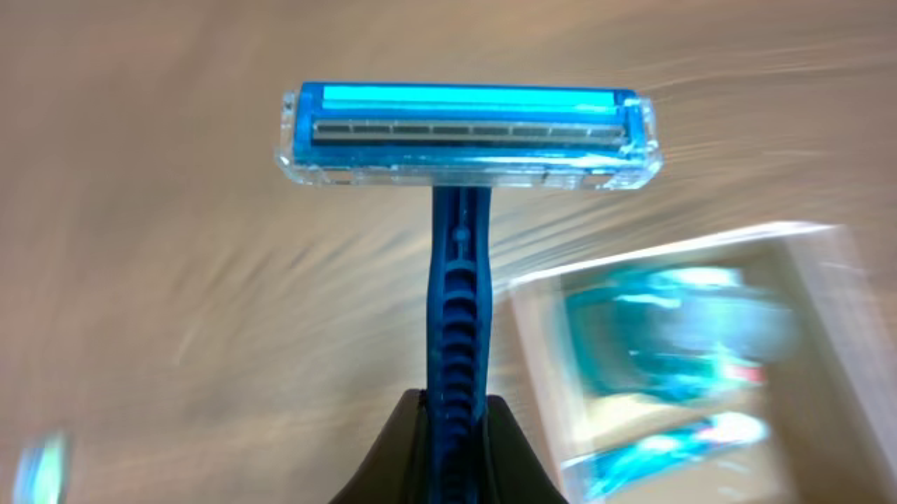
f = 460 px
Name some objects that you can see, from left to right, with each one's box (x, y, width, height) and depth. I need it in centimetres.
white box: [510, 223, 387, 281]; 34.7 cm
teal plastic object: [566, 267, 227, 136]; 35.3 cm

